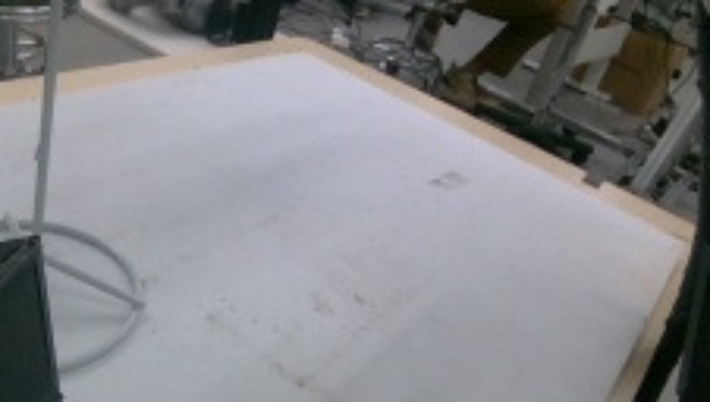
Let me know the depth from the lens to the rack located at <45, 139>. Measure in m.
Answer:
0.337 m.
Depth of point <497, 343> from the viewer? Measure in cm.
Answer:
47.1 cm.
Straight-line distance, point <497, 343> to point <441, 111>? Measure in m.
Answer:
0.437 m.
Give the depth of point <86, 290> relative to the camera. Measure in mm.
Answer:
392 mm.
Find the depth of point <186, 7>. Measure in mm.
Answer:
2747 mm.
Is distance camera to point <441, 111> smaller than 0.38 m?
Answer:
Nope.
